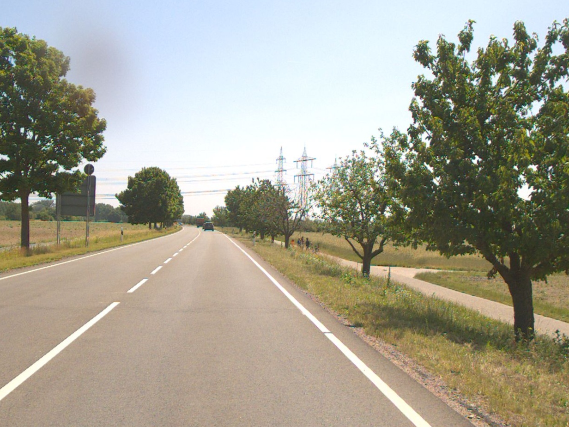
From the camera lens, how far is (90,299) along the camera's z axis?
1447cm

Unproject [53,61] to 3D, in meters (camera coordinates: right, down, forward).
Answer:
(-11.37, -7.11, 36.04)

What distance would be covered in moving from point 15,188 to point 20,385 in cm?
2901

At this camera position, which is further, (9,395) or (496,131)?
(496,131)

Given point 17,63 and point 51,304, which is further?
point 17,63

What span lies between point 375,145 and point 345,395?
2228 centimetres

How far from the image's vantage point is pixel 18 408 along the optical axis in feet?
19.5

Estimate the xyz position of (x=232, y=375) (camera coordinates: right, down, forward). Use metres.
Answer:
(-0.53, 1.57, 7.54)

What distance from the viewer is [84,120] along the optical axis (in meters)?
34.4

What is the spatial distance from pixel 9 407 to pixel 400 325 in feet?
24.2

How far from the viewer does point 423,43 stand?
14269 mm

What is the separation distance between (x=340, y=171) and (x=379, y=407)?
70.8 feet

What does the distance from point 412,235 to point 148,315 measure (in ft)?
21.6

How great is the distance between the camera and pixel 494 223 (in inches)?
540

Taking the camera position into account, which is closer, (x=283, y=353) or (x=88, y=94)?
(x=283, y=353)

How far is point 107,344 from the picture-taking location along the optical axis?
930 cm

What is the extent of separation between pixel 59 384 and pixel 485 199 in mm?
8314

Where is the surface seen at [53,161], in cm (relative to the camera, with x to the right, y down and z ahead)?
(-1113, -240, 3531)

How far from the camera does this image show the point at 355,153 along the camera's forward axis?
27.7 meters

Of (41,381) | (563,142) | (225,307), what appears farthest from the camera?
(225,307)

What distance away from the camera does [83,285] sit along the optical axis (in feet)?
57.3

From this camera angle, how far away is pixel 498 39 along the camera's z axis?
13.8 m

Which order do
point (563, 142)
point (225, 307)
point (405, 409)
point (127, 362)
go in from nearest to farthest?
point (405, 409) < point (127, 362) < point (563, 142) < point (225, 307)
